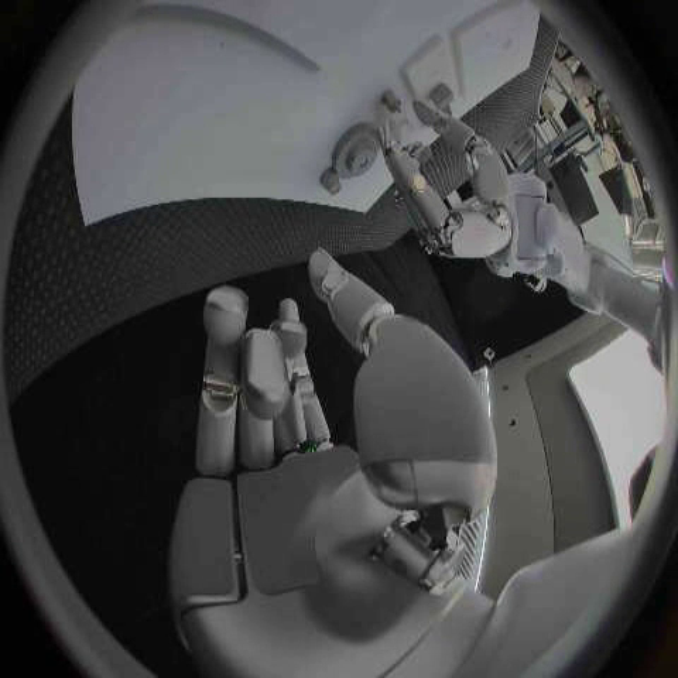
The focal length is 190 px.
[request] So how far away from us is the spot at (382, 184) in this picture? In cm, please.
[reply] approximately 26.7 cm
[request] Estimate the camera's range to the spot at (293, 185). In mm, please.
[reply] approximately 174 mm
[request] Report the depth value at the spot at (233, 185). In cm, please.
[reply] approximately 13.0 cm
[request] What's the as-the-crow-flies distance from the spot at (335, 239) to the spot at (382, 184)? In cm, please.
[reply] approximately 13.2 cm
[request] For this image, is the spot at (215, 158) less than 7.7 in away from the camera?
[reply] yes
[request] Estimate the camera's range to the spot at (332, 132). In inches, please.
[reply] approximately 5.4 in
